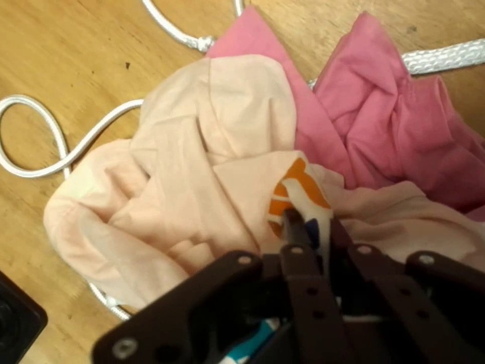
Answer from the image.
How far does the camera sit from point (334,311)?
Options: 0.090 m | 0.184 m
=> 0.090 m
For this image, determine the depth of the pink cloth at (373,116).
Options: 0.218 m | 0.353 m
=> 0.218 m
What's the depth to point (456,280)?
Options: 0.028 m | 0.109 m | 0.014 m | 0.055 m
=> 0.109 m
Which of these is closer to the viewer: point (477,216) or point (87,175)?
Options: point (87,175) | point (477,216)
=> point (477,216)
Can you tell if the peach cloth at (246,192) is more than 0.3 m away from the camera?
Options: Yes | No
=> No
